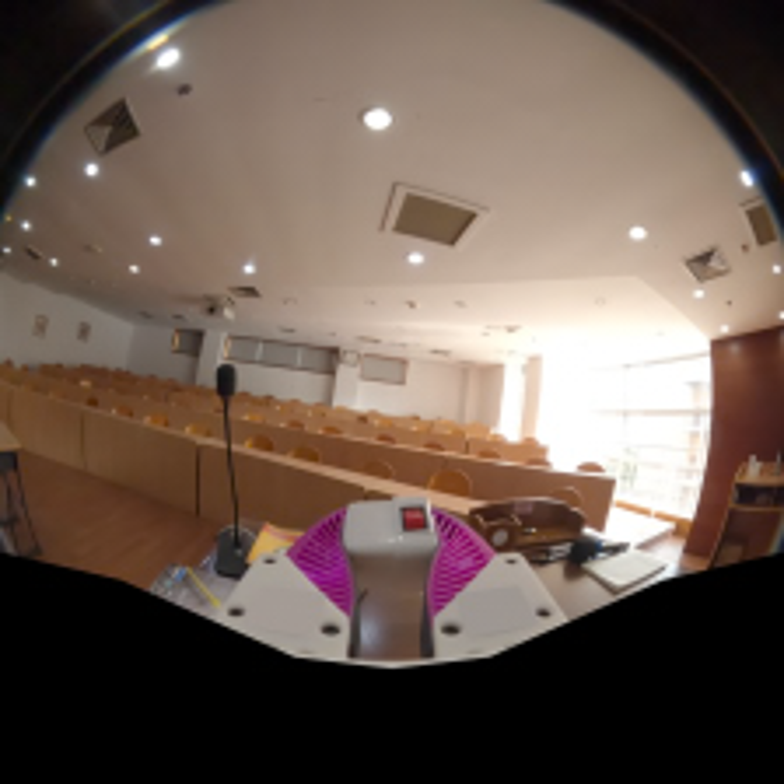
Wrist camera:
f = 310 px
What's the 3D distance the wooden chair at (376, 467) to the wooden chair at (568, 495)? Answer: 1.794 meters
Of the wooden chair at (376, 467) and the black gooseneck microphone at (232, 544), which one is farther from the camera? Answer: The wooden chair
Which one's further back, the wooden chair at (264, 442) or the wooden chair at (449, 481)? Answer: The wooden chair at (264, 442)
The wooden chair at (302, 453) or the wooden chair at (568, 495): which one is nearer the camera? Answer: The wooden chair at (568, 495)
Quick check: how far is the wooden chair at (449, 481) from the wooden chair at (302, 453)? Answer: 1.573 meters
